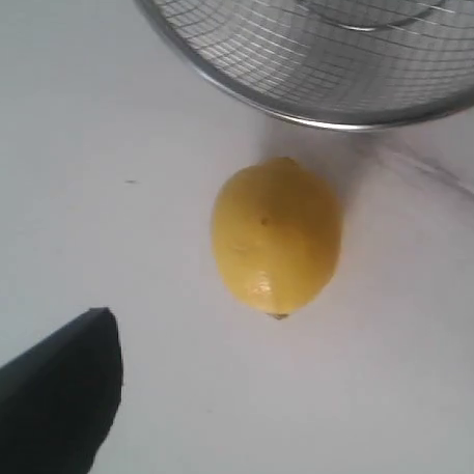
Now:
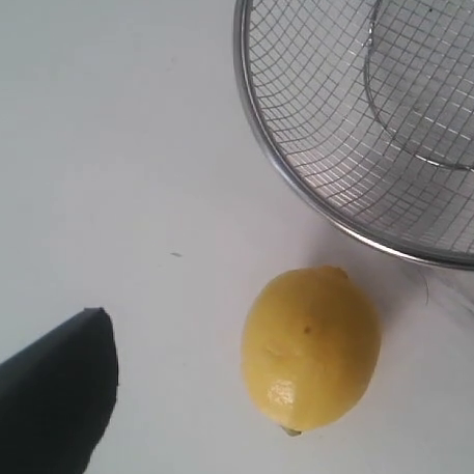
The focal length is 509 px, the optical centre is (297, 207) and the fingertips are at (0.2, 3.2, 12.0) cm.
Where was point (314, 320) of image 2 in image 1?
[267, 211]
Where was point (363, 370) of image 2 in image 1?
[329, 245]
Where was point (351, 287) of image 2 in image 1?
[300, 173]
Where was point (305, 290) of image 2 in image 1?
[253, 186]
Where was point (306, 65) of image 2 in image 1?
out of view
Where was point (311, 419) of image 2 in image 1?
[291, 300]
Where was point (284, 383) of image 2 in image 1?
[258, 273]
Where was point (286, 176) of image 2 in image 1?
[204, 73]
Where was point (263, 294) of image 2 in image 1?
[219, 198]
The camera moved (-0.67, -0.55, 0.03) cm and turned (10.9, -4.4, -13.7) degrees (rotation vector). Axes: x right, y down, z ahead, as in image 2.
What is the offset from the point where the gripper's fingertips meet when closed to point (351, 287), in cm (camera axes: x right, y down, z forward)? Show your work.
In image 1: (300, 173)
Lens distortion: small
With the camera's turn undone = (300, 173) rotated by (-10.9, 4.4, 13.7) degrees = (335, 276)
Disparity in x = 335 - 351 = -16 px
Pixels from centre = 335 - 297 = 38 px
Depth = (focal length × move right - pixels from centre × move ahead) / disparity = (509 × (-0.67) - 38 × 0.03) / (-16) = (-341.03 - 1.14) / (-16) = -342.17 / (-16) = 21.4 cm
Right of the camera = (x - centre x) × depth / focal length = (351 - 297) × 21.4 / 509 = 2.3 cm
Down from the camera = (y - centre y) × depth / focal length = (287 - 207) × 21.4 / 509 = 3.4 cm
From the fingertips = (right, down, depth) - fingertips = (2.3, 3.4, 21.4) - (0.2, 3.2, 12.0) = (2.1, 0.2, 9.4) cm
Between the fingers? no
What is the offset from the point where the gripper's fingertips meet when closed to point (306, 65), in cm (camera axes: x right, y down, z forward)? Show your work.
In image 1: out of view, so can't triangulate
Estimated depth ≈ 25.9 cm
Right of the camera = (x - centre x) × depth / focal length = (306 - 297) × 25.9 / 509 = 0.5 cm
Down from the camera = (y - centre y) × depth / focal length = (65 - 207) × 25.9 / 509 = -7.2 cm
From the fingertips = (right, down, depth) - fingertips = (0.5, -7.2, 25.9) - (0.2, 3.2, 12.0) = (0.3, -10.4, 13.9) cm
Between the fingers? no
